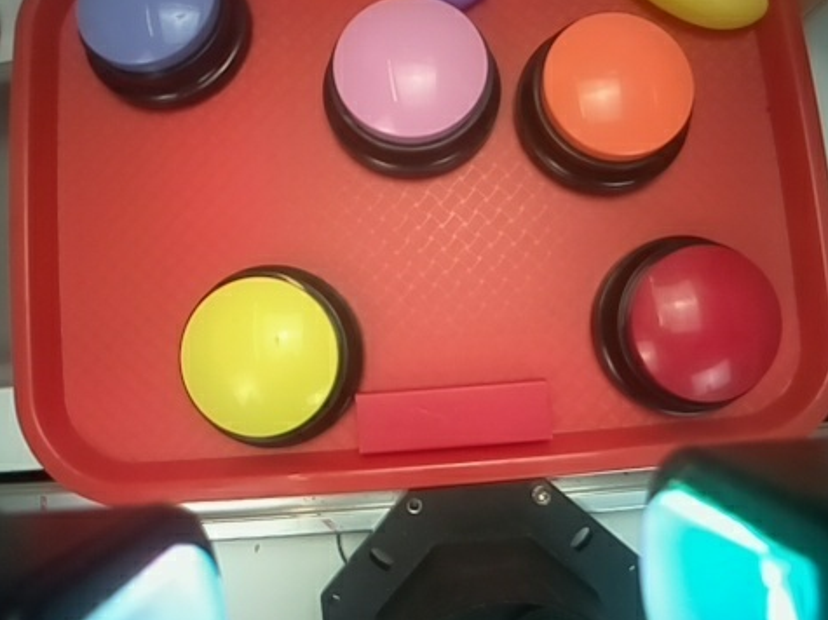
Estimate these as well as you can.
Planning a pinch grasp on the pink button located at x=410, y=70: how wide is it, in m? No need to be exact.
I'd put it at 0.07 m.

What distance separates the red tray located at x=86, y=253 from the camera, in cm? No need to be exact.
Roughly 28 cm.

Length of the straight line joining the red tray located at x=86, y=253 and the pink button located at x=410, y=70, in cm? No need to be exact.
Estimated: 18 cm.

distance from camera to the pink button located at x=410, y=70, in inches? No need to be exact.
It's roughly 10 in from the lens.

